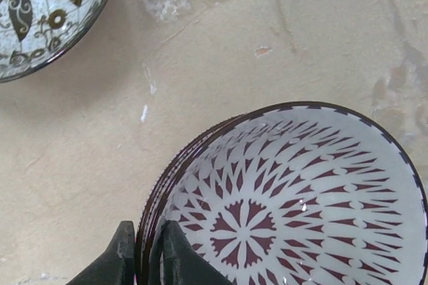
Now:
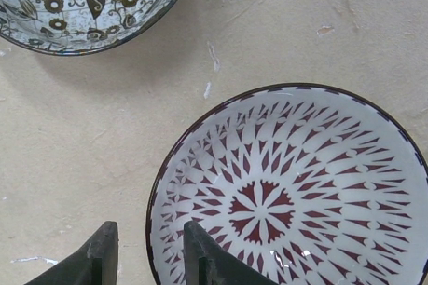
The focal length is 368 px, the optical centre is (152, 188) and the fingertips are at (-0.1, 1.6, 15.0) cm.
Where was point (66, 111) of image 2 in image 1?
out of view
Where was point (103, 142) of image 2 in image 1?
[37, 169]
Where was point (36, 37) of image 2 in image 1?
out of view
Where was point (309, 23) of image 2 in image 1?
[246, 44]
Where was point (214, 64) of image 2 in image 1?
[151, 87]
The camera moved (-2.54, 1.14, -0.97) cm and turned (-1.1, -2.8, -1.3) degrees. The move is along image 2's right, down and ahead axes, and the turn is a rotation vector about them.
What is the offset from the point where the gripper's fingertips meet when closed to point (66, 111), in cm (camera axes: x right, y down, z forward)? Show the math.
In image 1: out of view, so can't triangulate
Estimated depth ≈ 21.7 cm
Right of the camera = (x − centre x) × depth / focal length = (66 − 152) × 21.7 / 368 = -5.1 cm
Down from the camera = (y − centre y) × depth / focal length = (111 − 188) × 21.7 / 368 = -4.5 cm
From the fingertips = (right, down, depth) − fingertips = (-5.1, -4.5, 21.7) − (-0.1, 1.6, 15.0) = (-5.0, -6.1, 6.7) cm
Between the fingers? no
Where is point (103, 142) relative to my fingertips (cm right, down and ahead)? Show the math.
In image 1: (37, 169)
Lens distortion: small
Without the rotation = (37, 169) rotated by (1.1, 2.8, 1.3) degrees = (57, 160)
Parallax in x = 57 − 103 = -46 px
Pixels from centre = 57 − 152 = -95 px
Depth = (focal length × move right − pixels from centre × move ahead) / parallax = (368 × (-2.54) − (-95) × (-0.97)) / (-46) = (-934.72 − 92.15) / (-46) = -1026.87 / (-46) = 22.3 cm
Right of the camera = (x − centre x) × depth / focal length = (103 − 152) × 22.3 / 368 = -3.0 cm
Down from the camera = (y − centre y) × depth / focal length = (142 − 188) × 22.3 / 368 = -2.8 cm
From the fingertips = (right, down, depth) − fingertips = (-3.0, -2.8, 22.3) − (-0.1, 1.6, 15.0) = (-2.9, -4.4, 7.3) cm
Between the fingers? no
